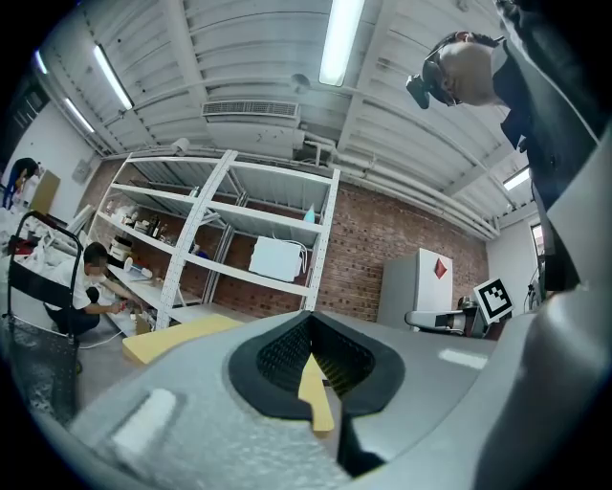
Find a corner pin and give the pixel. no corner pin in view
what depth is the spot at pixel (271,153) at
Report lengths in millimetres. 1743
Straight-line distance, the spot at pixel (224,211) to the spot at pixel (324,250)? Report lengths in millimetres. 785
